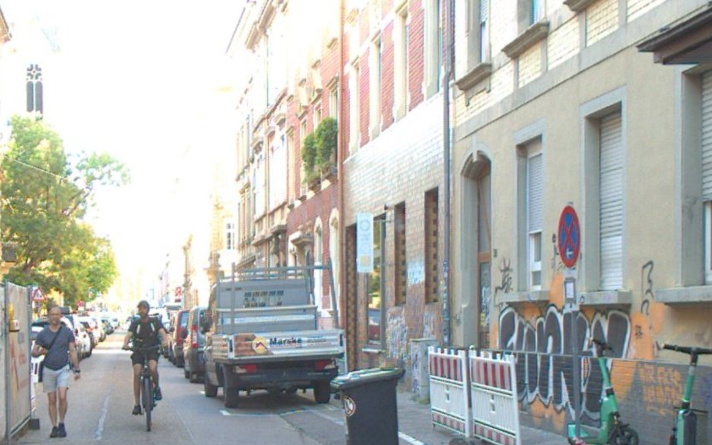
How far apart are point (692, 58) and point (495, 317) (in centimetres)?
1015

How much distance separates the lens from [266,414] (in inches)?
915

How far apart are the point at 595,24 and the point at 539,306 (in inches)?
152

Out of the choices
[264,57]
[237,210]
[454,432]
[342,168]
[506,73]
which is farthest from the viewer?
[237,210]

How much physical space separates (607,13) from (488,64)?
16.2 ft

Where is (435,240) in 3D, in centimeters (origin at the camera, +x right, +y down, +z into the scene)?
(149, 34, 2602)

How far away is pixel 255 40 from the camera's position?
5640cm

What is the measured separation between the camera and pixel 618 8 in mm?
16239

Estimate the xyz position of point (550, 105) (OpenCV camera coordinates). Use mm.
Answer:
(2557, -1468, 18703)

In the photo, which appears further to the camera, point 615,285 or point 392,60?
point 392,60

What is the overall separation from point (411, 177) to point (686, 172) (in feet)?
43.8

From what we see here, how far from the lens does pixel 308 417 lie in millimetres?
21633

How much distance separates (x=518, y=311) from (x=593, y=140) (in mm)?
3589

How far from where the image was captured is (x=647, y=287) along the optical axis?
1513cm

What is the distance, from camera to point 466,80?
2265 cm

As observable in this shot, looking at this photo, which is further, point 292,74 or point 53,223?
point 53,223

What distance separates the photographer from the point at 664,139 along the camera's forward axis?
14.8m

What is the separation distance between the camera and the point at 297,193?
150 feet

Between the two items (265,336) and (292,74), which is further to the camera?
(292,74)

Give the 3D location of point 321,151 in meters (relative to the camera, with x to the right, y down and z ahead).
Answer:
(-0.94, -1.84, 37.14)

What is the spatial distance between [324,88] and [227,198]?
31791 mm

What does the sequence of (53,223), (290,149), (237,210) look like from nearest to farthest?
(290,149) < (237,210) < (53,223)

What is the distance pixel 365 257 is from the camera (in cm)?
2931
